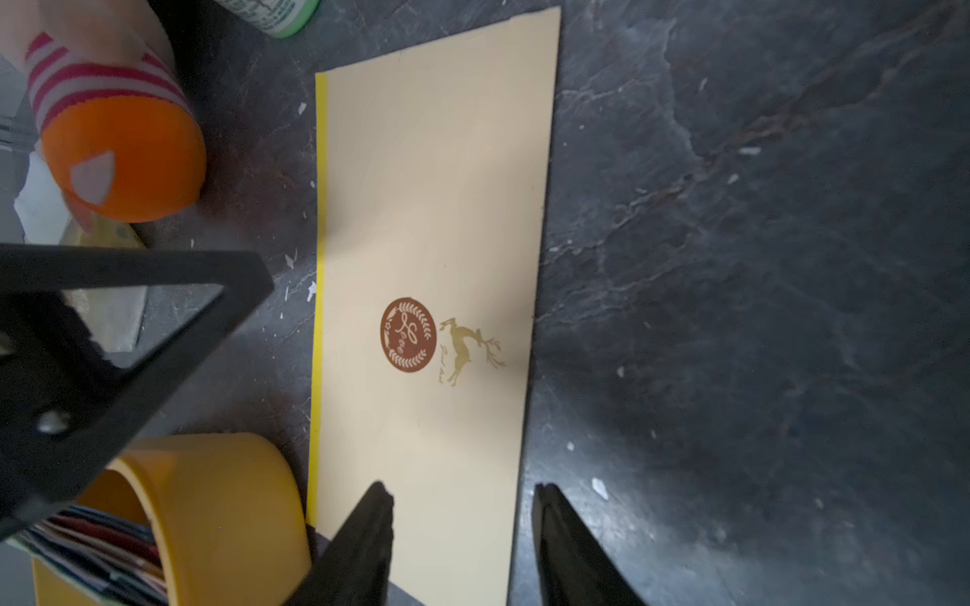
Compute the distance between the fingertips and the mustard storage box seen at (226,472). 14.3 cm.
Compute the distance between the fingertips and the cream sealed envelope seen at (436,210). 9.8 cm.
Compute the distance between the fingertips and the yellow envelope seen at (326,208). 14.2 cm.
